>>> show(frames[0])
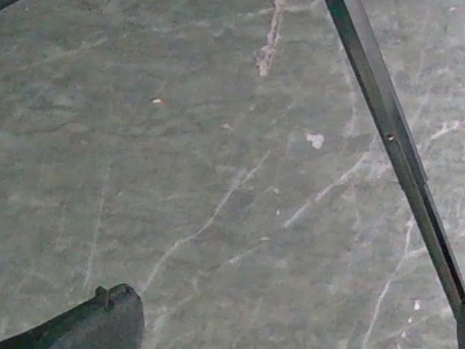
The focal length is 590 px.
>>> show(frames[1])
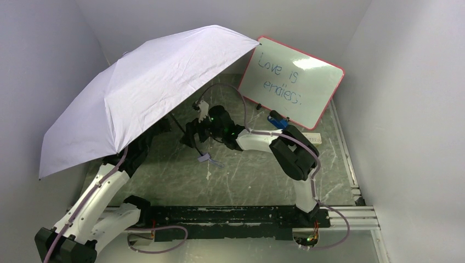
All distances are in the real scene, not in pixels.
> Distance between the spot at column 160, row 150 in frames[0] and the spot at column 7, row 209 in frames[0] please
0.105 m
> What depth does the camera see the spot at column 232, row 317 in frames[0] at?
0.369 m
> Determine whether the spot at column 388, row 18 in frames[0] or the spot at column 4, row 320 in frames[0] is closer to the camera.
The spot at column 4, row 320 in frames[0]
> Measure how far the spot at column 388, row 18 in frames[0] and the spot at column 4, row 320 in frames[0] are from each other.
0.351 m
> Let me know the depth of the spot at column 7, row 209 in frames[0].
0.408 m
